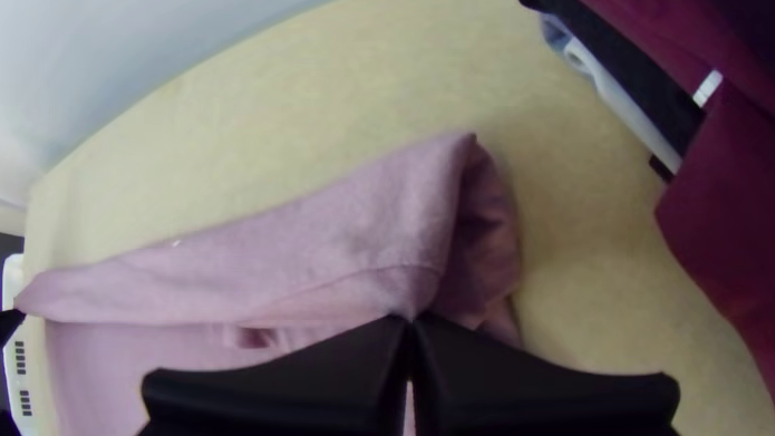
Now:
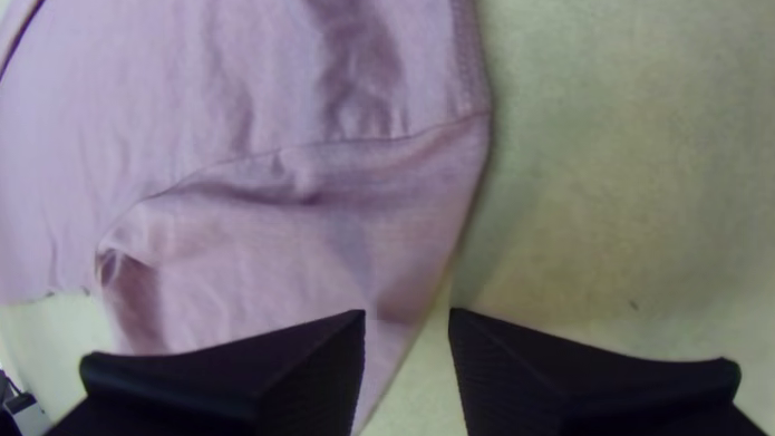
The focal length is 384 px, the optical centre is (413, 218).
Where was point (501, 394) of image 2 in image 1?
on the gripper
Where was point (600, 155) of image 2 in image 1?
out of view
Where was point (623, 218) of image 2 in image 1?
out of view
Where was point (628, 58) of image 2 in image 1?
out of view
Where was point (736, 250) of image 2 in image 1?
out of view
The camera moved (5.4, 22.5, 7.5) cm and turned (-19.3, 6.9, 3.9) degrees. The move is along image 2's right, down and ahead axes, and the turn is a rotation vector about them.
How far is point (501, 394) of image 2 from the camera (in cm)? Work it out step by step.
Same point in image 1: it moves with the camera, so can't triangulate
Depth ~ 6.6 cm
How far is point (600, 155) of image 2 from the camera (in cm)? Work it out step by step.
Same point in image 1: out of view, so can't triangulate
Depth ~ 9.7 cm
